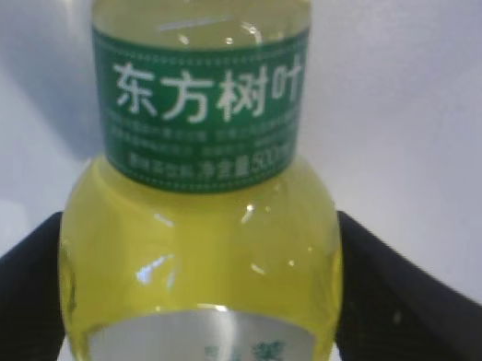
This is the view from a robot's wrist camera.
The depth of the bottle seen at (201,255) is 8 centimeters.
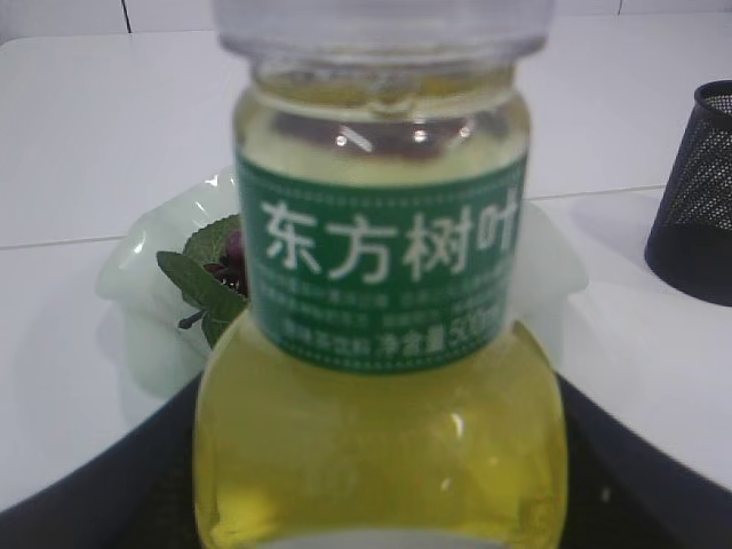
The depth of the pen holder seen at (690,240) is 32 centimeters.
